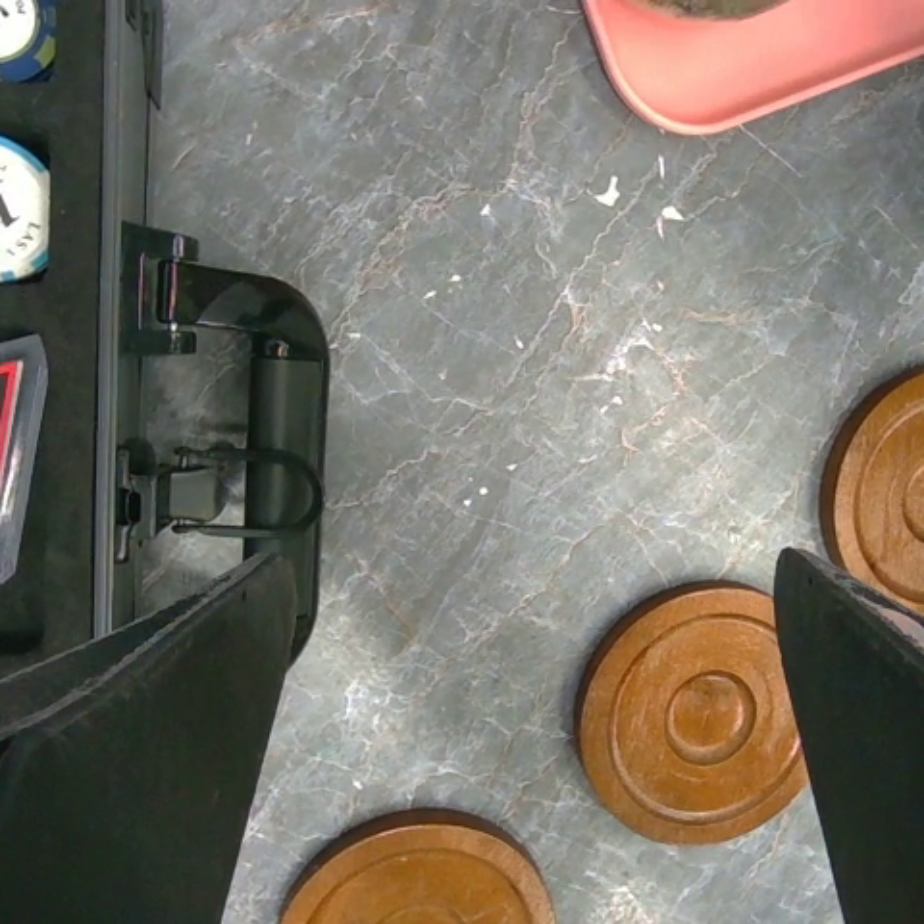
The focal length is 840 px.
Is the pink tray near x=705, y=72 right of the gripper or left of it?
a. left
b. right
b
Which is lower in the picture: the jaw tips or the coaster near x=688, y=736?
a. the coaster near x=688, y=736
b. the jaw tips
a
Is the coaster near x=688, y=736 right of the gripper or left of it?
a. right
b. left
a
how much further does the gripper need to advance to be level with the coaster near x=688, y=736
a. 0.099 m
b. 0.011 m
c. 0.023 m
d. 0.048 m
d
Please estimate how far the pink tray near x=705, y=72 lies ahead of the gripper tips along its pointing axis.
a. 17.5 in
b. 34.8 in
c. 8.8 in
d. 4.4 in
c
